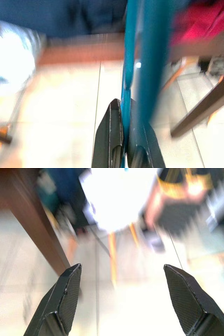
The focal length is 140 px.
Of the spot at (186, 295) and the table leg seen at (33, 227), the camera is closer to the spot at (186, 295).
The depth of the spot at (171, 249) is 951 mm.
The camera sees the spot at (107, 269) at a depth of 869 mm.
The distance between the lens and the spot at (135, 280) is 843 mm.
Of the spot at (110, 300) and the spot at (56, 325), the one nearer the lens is the spot at (56, 325).
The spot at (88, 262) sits 891 mm from the camera.
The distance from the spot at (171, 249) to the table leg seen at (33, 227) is 882 mm.
